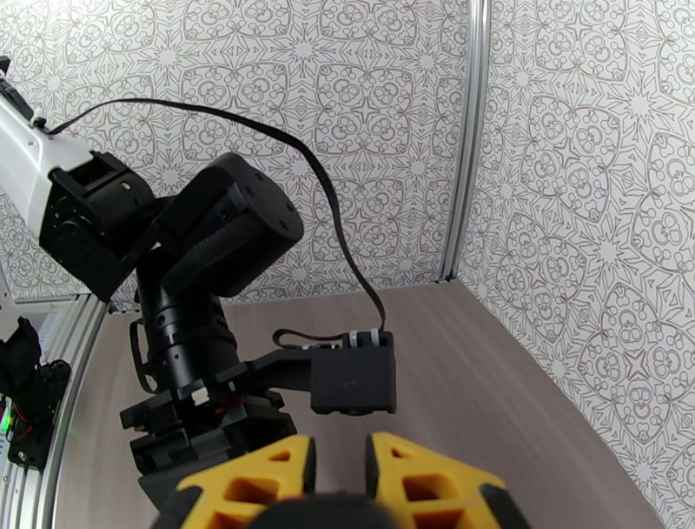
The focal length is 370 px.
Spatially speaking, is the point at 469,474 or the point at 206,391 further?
the point at 206,391

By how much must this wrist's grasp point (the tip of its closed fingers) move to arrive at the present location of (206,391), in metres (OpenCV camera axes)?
(-0.067, 0.010, 0.066)

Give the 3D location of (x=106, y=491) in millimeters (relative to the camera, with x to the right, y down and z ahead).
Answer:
(-262, 247, 270)

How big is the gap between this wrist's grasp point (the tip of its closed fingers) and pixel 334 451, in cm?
32.4

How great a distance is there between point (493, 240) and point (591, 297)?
24.6 centimetres

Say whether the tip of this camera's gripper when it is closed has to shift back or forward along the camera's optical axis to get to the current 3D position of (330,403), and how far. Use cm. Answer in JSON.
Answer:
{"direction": "forward", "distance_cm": 7.9}

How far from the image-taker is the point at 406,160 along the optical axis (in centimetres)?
65.7

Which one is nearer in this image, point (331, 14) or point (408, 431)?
point (408, 431)

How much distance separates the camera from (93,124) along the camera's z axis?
1.538ft

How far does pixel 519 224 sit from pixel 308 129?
1.293 ft

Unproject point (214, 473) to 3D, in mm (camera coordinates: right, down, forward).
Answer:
(-28, 44, 65)

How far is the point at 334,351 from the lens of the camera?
181 mm

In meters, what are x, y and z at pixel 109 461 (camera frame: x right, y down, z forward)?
(-0.274, 0.227, 0.306)

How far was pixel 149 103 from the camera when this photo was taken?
0.486m

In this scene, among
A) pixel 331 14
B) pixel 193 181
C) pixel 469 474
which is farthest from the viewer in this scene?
pixel 331 14

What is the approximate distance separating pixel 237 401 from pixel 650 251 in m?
0.470

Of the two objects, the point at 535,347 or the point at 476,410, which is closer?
the point at 476,410

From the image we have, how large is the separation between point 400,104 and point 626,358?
1.820 feet

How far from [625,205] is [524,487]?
371mm

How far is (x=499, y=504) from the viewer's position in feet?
0.172

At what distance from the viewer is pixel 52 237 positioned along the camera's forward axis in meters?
0.173

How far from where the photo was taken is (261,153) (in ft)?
1.926

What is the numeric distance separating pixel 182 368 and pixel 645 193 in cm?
50.9

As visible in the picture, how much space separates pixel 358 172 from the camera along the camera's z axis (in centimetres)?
64.7

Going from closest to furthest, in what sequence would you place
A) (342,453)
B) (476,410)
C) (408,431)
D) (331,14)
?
1. (342,453)
2. (408,431)
3. (476,410)
4. (331,14)

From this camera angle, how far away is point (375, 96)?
58.5 cm

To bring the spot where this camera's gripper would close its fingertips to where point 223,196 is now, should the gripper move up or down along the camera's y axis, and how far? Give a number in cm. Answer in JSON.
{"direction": "up", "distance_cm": 8.5}
